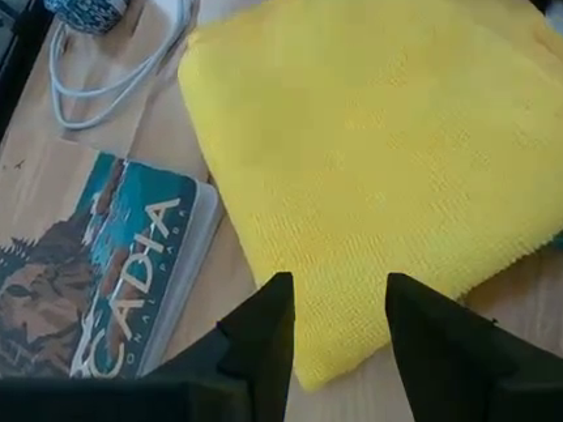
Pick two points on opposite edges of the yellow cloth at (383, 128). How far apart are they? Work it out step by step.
Physical span ≈ 15.2 cm
Edges: (235, 225), (545, 24)
Apparent span = sqrt((545 - 235)^2 + (225 - 24)^2) = 369 px
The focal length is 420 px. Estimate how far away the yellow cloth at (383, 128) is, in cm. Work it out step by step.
Distance from the camera = focal length * physical span / apparent span = 420 * 15.2 / 369 = 17.3 cm
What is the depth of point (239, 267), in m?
0.210
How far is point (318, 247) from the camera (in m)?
0.174
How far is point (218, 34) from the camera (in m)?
0.242
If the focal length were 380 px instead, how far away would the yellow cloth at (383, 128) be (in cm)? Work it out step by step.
Distance from the camera = focal length * physical span / apparent span = 380 * 15.2 / 369 = 15.7 cm
